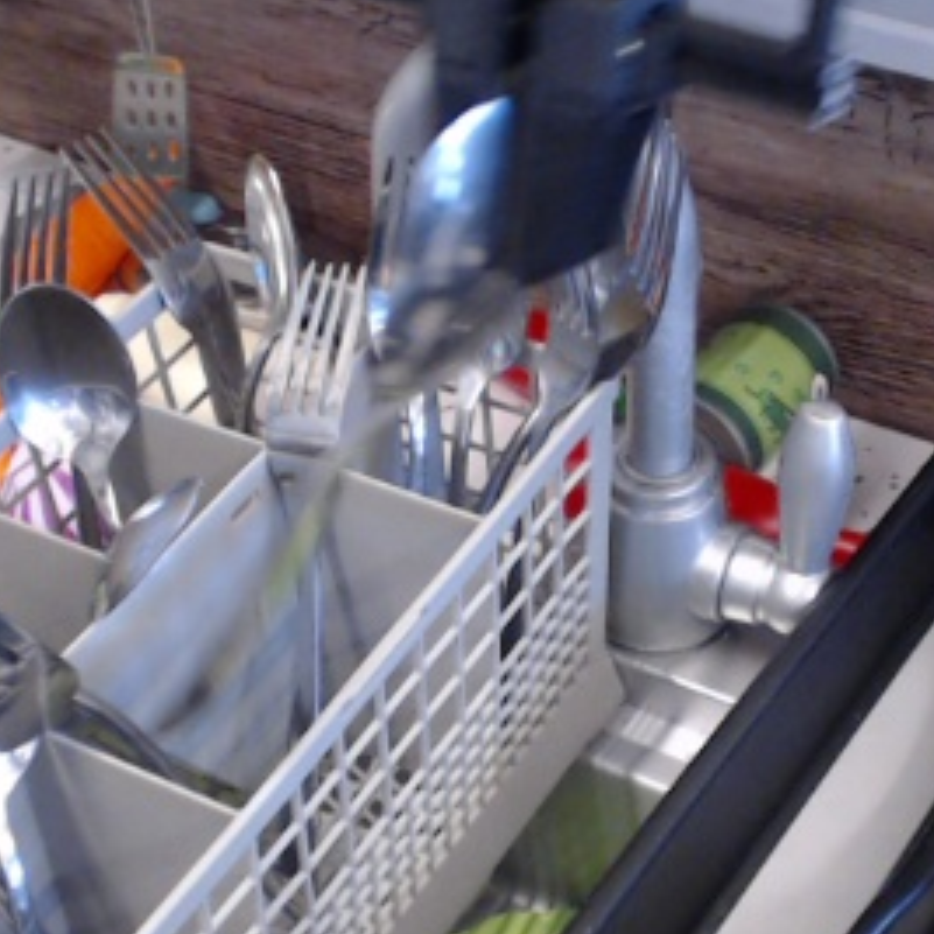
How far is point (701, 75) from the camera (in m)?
0.342
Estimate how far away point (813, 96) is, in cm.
33.6
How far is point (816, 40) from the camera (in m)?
0.335
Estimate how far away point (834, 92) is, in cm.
34.1
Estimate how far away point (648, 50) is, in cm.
34.4
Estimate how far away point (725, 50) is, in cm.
33.9
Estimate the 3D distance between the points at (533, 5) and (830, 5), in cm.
5.1
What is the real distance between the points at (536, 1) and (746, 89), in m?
0.039
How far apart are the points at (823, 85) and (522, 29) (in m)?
0.053
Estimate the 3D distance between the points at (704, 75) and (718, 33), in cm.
0.7
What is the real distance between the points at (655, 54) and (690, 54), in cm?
0.6
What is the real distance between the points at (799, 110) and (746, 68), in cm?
1.1
